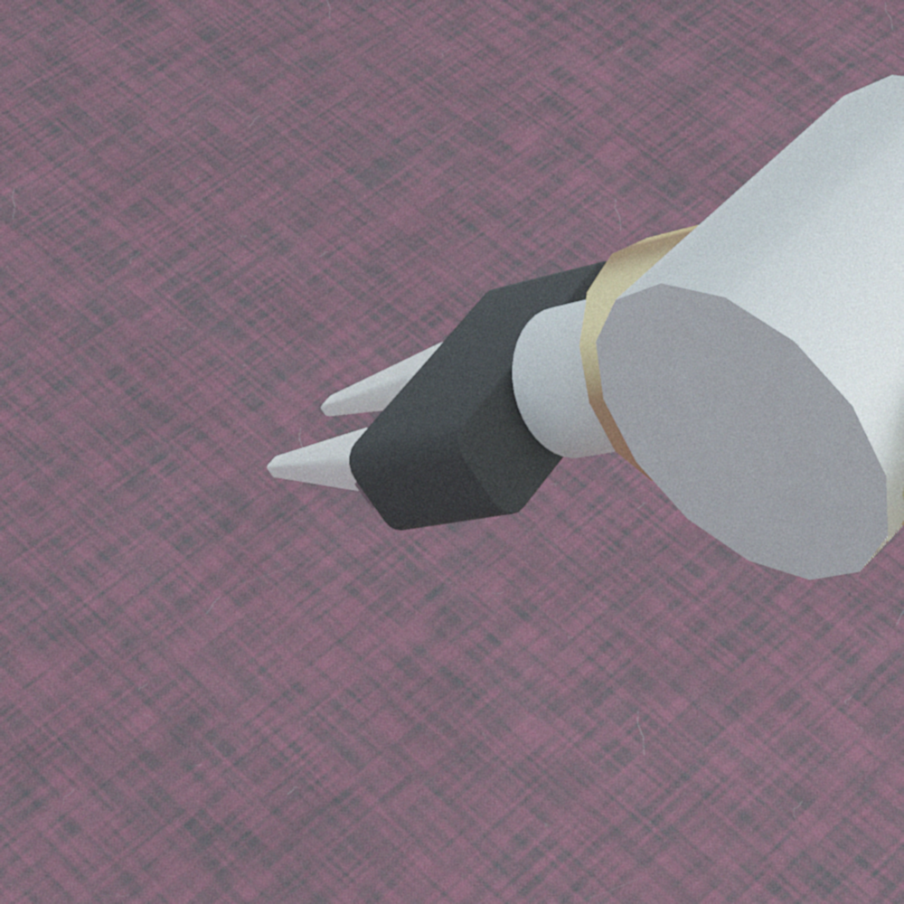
Does the point at 686,92 or the point at 616,597 sit farther from the camera? Reply in plain English.
Answer: In this photo, of the point at 686,92 and the point at 616,597, the more distant one is the point at 686,92.
depth from camera for the point at 6,559
Reply in plain English.
Answer: Relative to the camera, the point at 6,559 sits at a depth of 127 centimetres.
Depth to the point at 441,331, please. Reply in plain English.
Answer: The distance from the camera to the point at 441,331 is 137 centimetres.
Find which of the point at 398,48 and the point at 343,861 lies farther from the camera. Reply in plain English.
Answer: Of the point at 398,48 and the point at 343,861, the more distant from the viewpoint is the point at 398,48.
how far between the point at 248,470 and the point at 616,597
Reply in plain English.
Answer: The direct distance between the point at 248,470 and the point at 616,597 works out to 21 centimetres.
